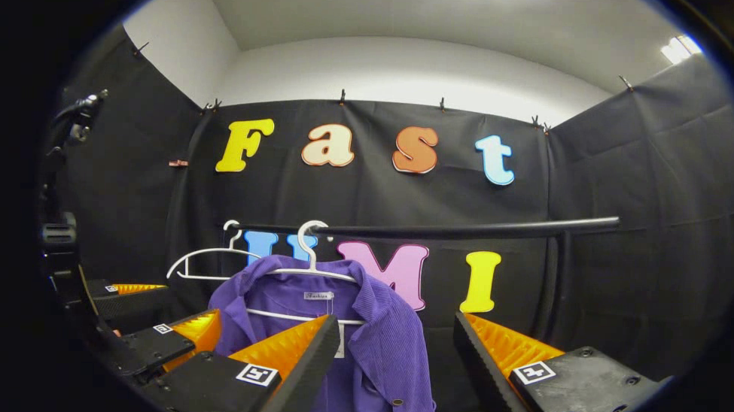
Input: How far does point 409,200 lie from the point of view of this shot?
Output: Point 409,200 sits about 937 mm away.
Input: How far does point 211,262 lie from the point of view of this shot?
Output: Point 211,262 sits about 908 mm away.
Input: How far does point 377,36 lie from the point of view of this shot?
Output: Point 377,36 sits about 1806 mm away.
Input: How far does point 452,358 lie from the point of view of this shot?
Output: Point 452,358 sits about 724 mm away.
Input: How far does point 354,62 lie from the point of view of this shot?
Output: Point 354,62 sits about 1657 mm away.
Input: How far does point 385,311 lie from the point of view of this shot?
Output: Point 385,311 sits about 359 mm away.
